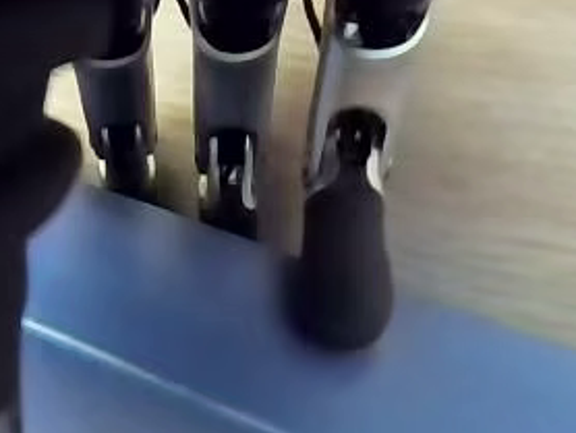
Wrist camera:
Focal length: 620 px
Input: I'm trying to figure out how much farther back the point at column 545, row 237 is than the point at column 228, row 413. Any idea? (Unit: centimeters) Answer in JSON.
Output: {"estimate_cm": 3.6}
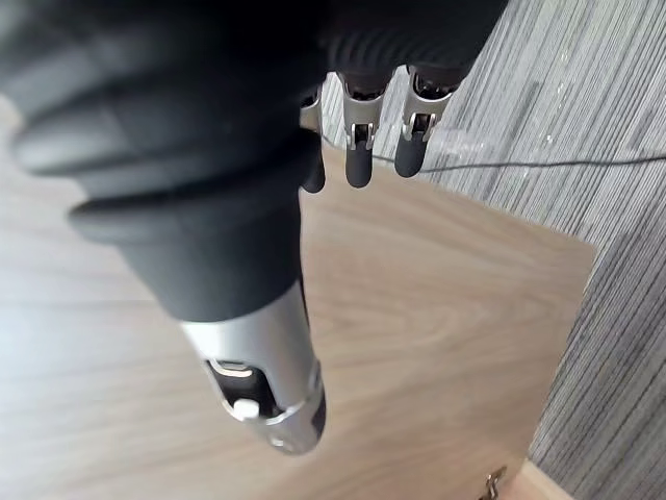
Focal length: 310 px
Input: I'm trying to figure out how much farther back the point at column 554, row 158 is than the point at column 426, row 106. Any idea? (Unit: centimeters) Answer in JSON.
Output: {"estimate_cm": 50.4}
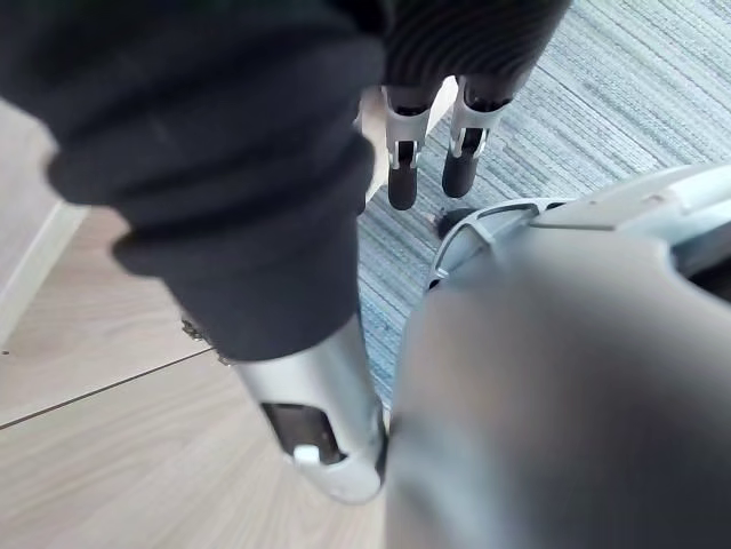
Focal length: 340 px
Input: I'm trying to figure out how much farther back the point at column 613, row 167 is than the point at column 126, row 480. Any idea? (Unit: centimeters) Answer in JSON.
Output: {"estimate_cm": 26.2}
